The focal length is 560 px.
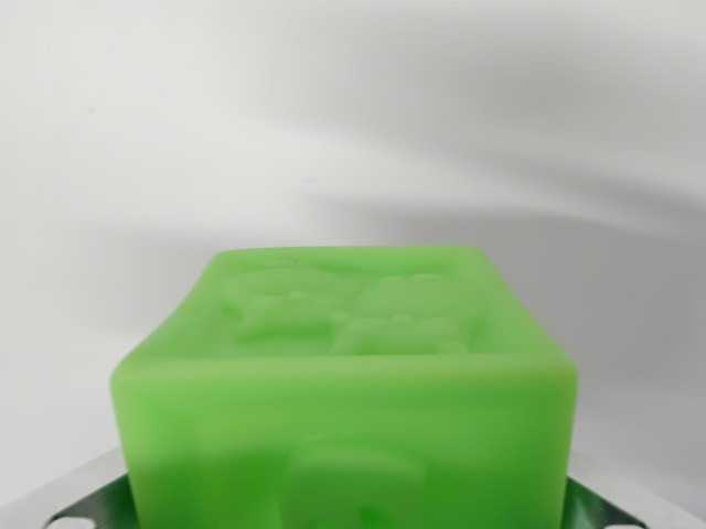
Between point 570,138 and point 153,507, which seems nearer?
point 153,507

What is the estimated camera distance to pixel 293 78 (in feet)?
0.562

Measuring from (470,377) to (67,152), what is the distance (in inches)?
6.22

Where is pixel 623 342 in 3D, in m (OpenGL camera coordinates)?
(0.091, -0.026, -0.195)

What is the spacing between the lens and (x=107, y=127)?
176 millimetres

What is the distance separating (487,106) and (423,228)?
4.3cm

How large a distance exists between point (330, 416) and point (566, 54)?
14.2 centimetres

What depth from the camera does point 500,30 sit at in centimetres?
16.7

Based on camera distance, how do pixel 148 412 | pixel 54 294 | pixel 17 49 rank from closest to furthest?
pixel 148 412 < pixel 17 49 < pixel 54 294

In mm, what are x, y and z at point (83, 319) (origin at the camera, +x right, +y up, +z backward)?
(-96, -18, -194)

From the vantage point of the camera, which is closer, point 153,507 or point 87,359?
point 153,507

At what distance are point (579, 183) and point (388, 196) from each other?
61mm

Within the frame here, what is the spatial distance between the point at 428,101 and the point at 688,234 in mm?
96

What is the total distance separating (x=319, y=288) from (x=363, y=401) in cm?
2.7

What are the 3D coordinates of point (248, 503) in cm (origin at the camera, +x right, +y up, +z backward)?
(-1.6, -3.4, -8.0)

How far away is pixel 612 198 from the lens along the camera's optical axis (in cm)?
18.1

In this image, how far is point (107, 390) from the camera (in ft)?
0.664

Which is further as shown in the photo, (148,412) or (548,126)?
(548,126)

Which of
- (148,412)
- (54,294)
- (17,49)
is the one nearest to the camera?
(148,412)

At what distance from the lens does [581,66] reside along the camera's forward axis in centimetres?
17.0

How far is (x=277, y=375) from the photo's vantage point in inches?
2.87

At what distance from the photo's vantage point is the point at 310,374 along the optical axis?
7.3 cm

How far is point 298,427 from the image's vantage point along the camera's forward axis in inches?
2.96
